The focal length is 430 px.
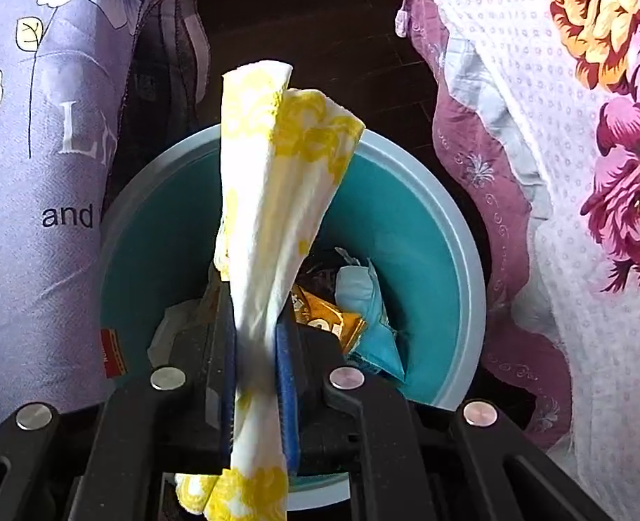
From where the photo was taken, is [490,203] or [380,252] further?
[490,203]

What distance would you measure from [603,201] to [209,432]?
0.284 meters

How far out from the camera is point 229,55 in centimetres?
84.4

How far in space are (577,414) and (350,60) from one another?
770mm

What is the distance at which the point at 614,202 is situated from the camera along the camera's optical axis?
235 mm

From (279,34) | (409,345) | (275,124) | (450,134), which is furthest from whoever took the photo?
(279,34)

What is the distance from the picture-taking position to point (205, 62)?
466 millimetres

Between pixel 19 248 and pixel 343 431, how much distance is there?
19.2 cm

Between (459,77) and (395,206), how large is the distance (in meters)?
0.217

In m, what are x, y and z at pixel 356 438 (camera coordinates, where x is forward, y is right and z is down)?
(0.073, 0.007, 0.032)

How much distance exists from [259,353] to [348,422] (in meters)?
0.038

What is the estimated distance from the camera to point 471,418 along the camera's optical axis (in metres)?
0.073

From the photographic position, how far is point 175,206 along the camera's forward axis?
286 mm

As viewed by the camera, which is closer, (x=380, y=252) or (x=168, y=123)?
(x=380, y=252)

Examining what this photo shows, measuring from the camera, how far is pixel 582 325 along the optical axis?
0.941 ft

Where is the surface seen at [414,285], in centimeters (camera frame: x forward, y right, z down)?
(32.9, 7.3, 2.0)

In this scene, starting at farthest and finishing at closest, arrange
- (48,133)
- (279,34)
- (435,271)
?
1. (279,34)
2. (435,271)
3. (48,133)

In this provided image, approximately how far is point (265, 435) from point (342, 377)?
35mm

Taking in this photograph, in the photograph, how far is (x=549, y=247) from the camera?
0.304m

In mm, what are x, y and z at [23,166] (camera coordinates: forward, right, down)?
(196, -165, -48)

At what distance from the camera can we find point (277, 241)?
114 mm

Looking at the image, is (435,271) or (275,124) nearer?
(275,124)

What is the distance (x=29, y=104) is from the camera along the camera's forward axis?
0.211 meters
